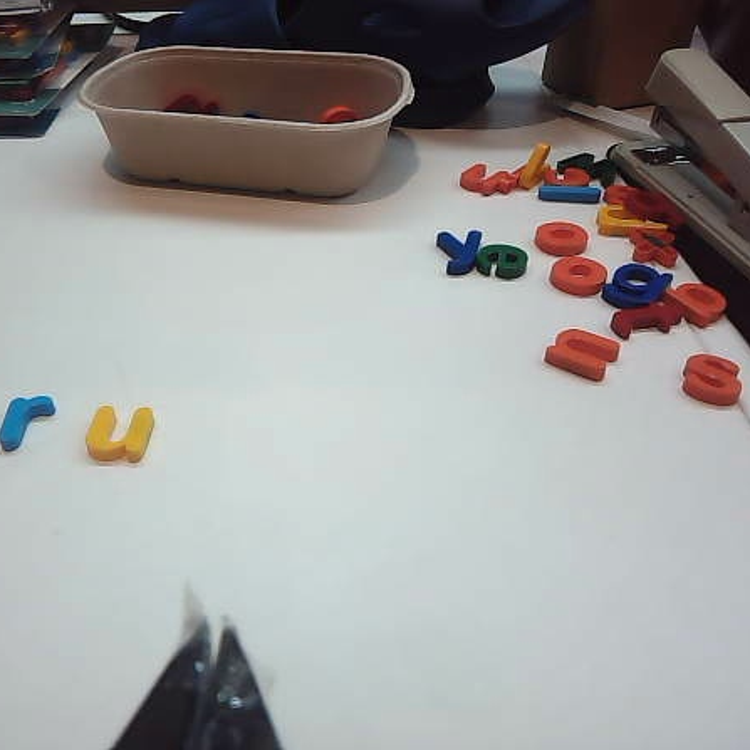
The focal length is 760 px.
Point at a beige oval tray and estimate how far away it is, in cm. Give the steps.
Position in the image: (242, 131)
Opposite edges: (90, 109), (390, 130)
Apparent size = √((390 − 90)² + (130 − 109)²) = 301 px
Actual size ≈ 16.3 cm
Distance from the camera = focal length × actual size ÷ apparent size = 760 × 16.3 ÷ 301 = 41.2 cm
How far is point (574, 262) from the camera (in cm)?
36.1
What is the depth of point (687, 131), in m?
0.393
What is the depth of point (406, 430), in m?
0.284
